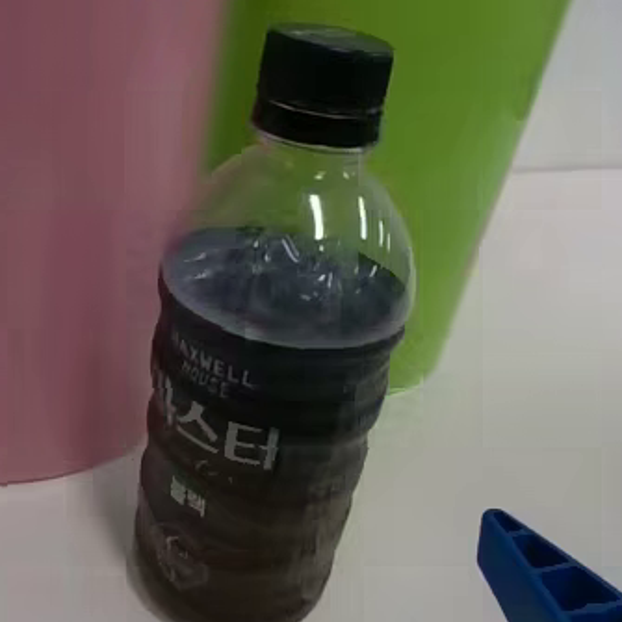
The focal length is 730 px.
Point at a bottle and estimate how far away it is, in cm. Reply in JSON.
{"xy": [275, 335], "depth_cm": 17.2}
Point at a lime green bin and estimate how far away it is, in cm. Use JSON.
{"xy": [474, 0], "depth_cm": 26.7}
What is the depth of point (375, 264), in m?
0.178
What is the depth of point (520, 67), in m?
0.293
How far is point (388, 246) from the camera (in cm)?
18.3
